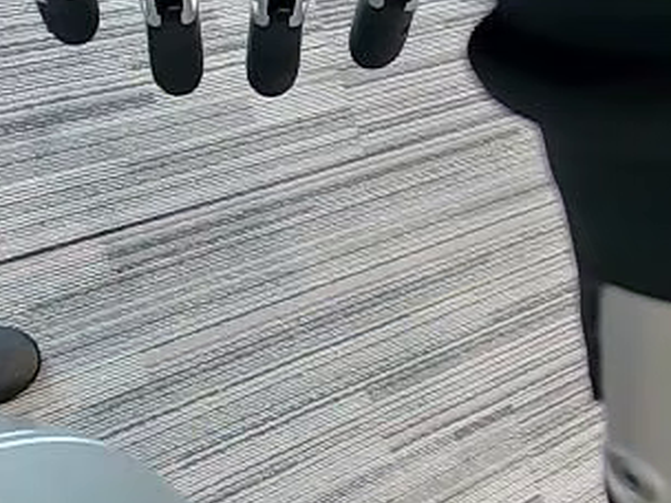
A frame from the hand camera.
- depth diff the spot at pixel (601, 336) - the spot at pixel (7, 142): -0.428 m
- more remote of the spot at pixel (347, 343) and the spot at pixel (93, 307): the spot at pixel (347, 343)
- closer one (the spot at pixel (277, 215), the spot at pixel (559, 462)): the spot at pixel (277, 215)
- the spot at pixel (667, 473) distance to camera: 0.100 m
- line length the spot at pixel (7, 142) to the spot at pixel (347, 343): 0.345 m
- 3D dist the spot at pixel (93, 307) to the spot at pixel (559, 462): 0.510 m
